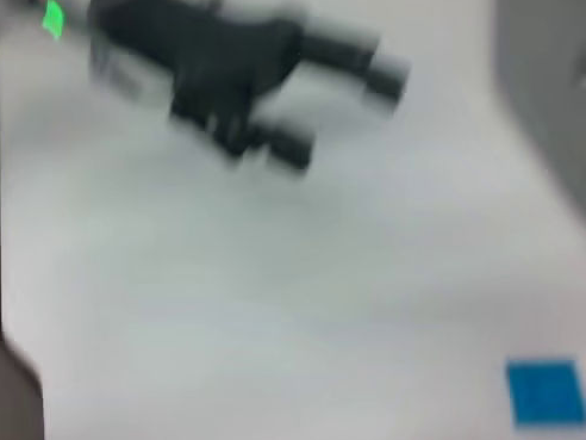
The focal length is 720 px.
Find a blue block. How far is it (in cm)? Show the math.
Position in the image: (543, 394)
Opposite edges: (544, 359), (546, 427)
Size in the image = √((546 - 544)² + (427 - 359)²) = 68 px
Physical size ≈ 3.4 cm
Distance from the camera = focal length · physical size / size in the image = 720 · 3.4 / 68 = 36.0 cm
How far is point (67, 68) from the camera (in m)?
0.629
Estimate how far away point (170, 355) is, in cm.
40.6
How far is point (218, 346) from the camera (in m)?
0.403
